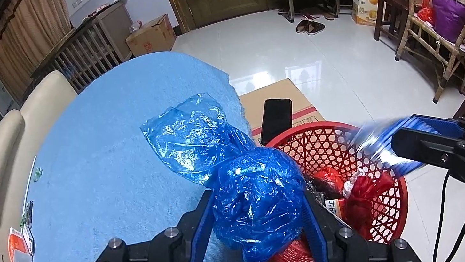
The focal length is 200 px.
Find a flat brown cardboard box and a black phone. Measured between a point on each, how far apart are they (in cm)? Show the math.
Flat brown cardboard box: pixel (294, 100), depth ≈ 52.1 cm
Black phone: pixel (276, 119), depth ≈ 48.3 cm
Difference in the image plane ≈ 8.0 cm
Depth difference = 52.1 - 48.3 = 3.8 cm
Distance = √(difference in the image plane² + depth difference²) = √(8.0² + 3.8²) = 8.9 cm
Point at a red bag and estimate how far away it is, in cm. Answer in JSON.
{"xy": [367, 188], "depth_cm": 27.0}
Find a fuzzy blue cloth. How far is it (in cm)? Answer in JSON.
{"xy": [105, 168], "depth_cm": 27.7}
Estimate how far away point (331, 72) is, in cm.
122.0
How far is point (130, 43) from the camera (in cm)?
161.8
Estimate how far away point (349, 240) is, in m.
0.07
